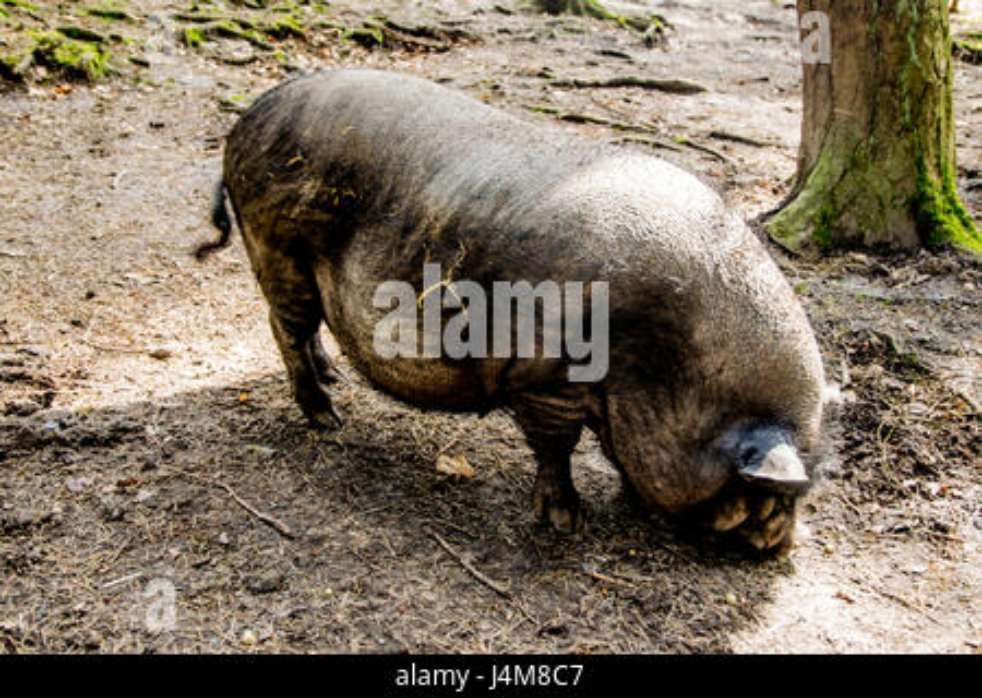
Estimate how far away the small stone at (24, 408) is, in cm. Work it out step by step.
Opposite edges: (3, 407), (41, 407)
True size: about 18.3 cm
Size in pixels = 41 - 3 = 38 px
Focal length: about 800 px
Depth = focal length * true size / size in pixels = 800 * 18.3 / 38 = 385.3 cm
